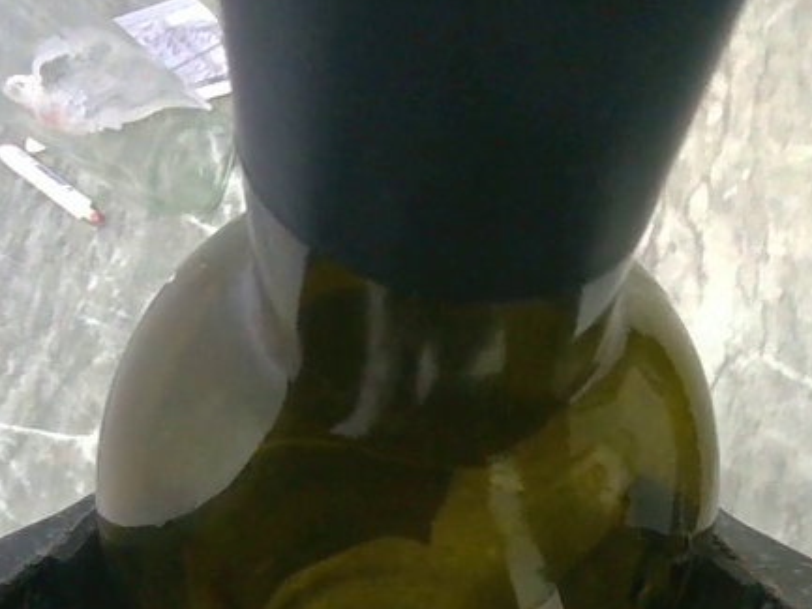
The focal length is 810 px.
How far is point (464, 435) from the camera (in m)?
0.082
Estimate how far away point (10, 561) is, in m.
0.092
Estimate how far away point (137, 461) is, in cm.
9.7
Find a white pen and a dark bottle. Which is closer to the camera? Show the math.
White pen: at (21, 163), depth ≈ 49.6 cm
Dark bottle: at (407, 450), depth ≈ 8.4 cm
Compare the depths: 8.4 < 49.6
Closer: dark bottle
